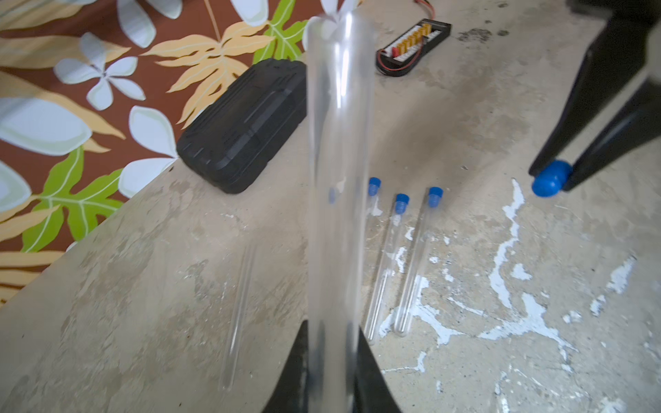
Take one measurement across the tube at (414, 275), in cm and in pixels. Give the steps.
True size ≈ 16.0 cm
Endpoints: (400, 335), (436, 187)
Apparent size = √((436 − 400)² + (335 − 187)²) = 152 px
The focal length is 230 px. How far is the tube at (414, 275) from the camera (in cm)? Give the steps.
Depth = focal length × true size ÷ apparent size = 230 × 16.0 ÷ 152 = 24.2 cm
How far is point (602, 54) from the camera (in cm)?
10.9
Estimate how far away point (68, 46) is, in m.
0.323
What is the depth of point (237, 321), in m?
0.271
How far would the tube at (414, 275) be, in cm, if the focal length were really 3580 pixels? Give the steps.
Depth = focal length × true size ÷ apparent size = 3580 × 16.0 ÷ 152 = 376.8 cm
